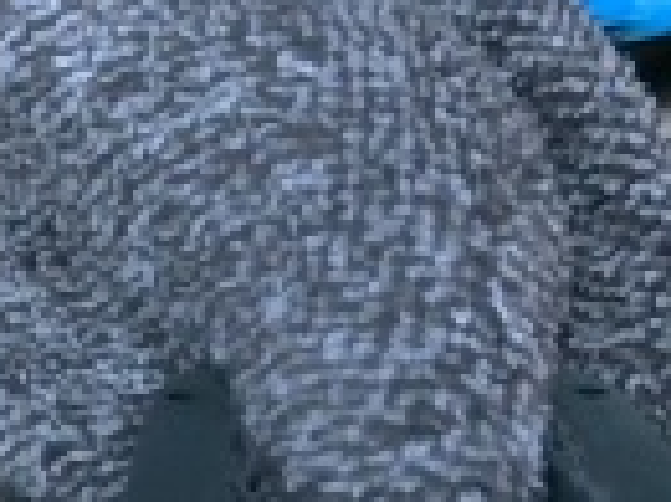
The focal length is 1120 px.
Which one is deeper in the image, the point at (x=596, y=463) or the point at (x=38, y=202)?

The point at (x=38, y=202)

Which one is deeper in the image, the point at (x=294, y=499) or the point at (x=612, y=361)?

The point at (x=612, y=361)

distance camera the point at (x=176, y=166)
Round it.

10 centimetres

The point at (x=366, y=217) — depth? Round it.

10 centimetres

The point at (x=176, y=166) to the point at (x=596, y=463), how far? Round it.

4 centimetres

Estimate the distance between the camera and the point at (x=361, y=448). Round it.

8 centimetres

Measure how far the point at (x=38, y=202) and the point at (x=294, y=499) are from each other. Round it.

4 centimetres

